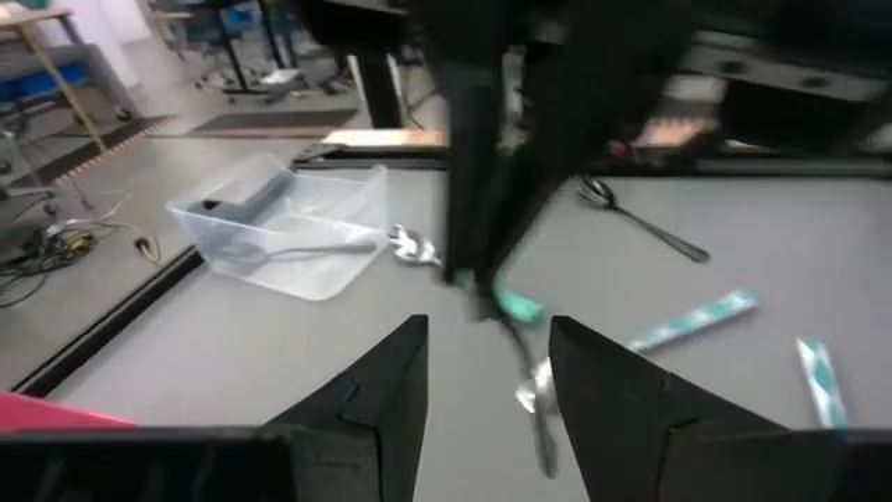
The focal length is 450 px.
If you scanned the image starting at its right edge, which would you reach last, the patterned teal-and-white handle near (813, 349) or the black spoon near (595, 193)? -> the black spoon
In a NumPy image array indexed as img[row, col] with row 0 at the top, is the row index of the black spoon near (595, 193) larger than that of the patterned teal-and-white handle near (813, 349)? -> no
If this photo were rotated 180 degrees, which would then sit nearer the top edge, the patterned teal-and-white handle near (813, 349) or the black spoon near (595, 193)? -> the patterned teal-and-white handle
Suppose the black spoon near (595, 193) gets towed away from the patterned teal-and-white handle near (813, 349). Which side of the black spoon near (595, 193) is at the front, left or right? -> left
